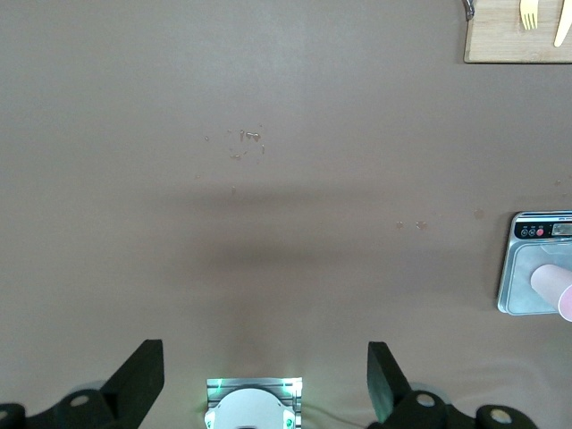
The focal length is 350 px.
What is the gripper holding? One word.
Nothing

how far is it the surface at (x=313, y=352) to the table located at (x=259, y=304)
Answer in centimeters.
Approximately 15.3 centimeters.

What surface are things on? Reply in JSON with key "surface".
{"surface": "plain grey tabletop"}

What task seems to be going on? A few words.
Possibly weighing a cup

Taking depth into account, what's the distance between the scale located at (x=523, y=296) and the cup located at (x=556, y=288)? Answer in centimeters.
Approximately 8.2 centimeters.

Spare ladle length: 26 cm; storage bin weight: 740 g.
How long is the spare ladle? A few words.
26 cm long

